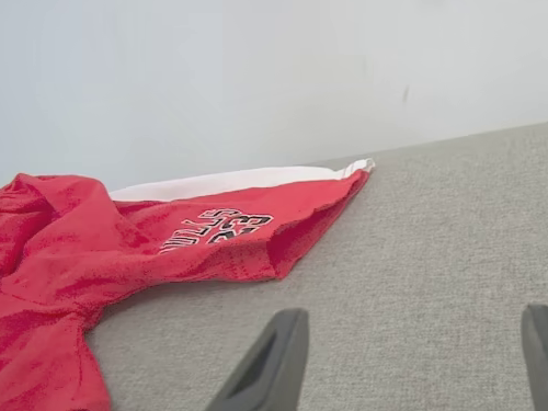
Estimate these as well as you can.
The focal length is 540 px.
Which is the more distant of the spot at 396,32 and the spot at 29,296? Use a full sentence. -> In terms of distance to the camera, between the spot at 396,32 and the spot at 29,296 the larger belongs to the spot at 396,32.
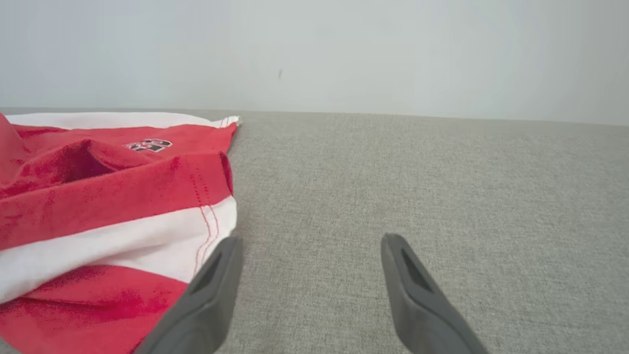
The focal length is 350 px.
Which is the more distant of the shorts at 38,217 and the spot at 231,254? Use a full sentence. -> In terms of distance to the camera, between the shorts at 38,217 and the spot at 231,254 the larger belongs to the shorts at 38,217.
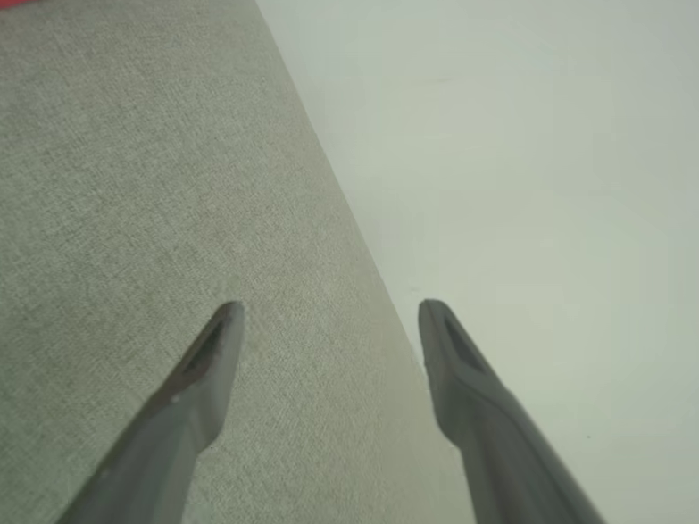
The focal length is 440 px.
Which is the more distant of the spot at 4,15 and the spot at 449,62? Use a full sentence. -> In terms of distance to the camera, between the spot at 4,15 and the spot at 449,62 the larger belongs to the spot at 449,62.
